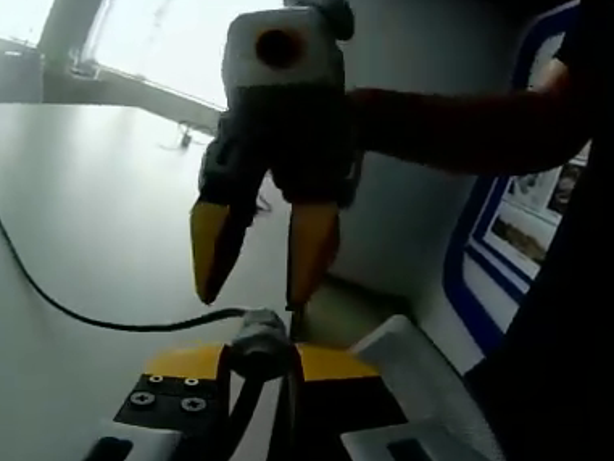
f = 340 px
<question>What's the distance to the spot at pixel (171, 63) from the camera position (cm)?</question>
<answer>about 230.0 cm</answer>
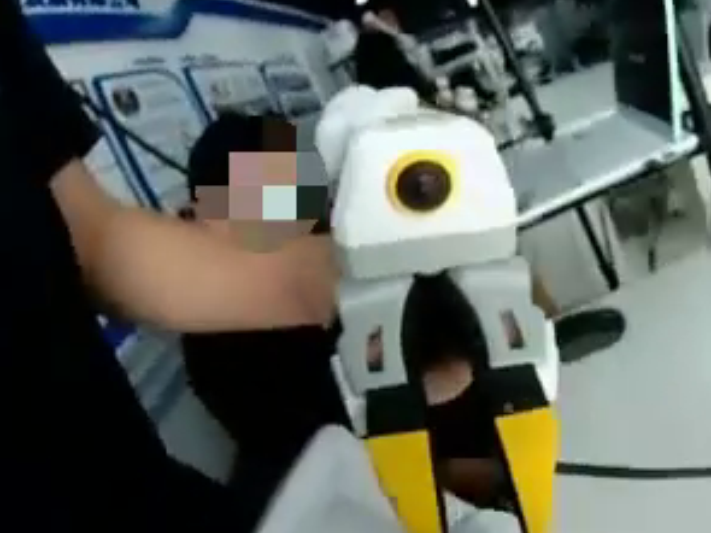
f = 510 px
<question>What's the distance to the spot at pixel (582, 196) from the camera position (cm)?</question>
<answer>about 57.8 cm</answer>
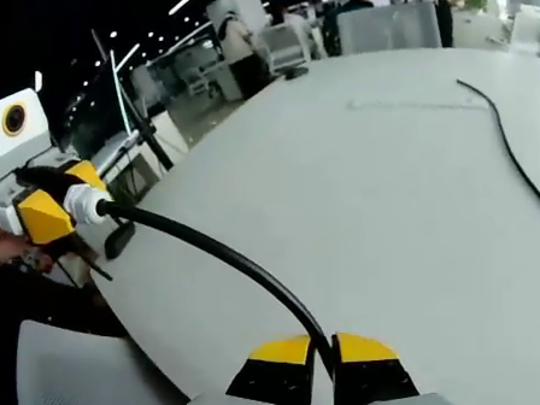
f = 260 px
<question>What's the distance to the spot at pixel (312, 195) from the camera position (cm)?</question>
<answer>about 34.4 cm</answer>
